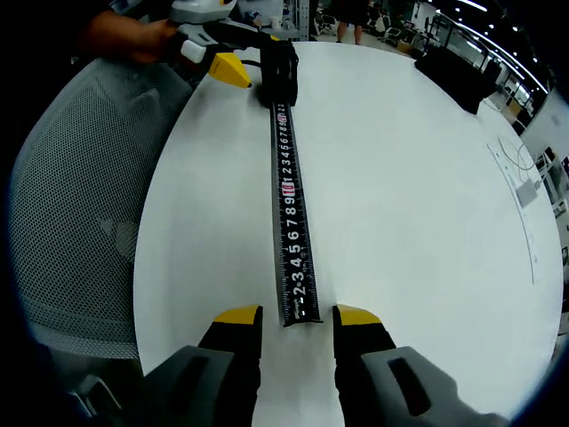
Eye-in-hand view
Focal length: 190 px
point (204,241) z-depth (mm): 149
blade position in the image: (292,205)
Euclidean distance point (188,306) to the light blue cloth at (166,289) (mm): No light blue cloth in this image.
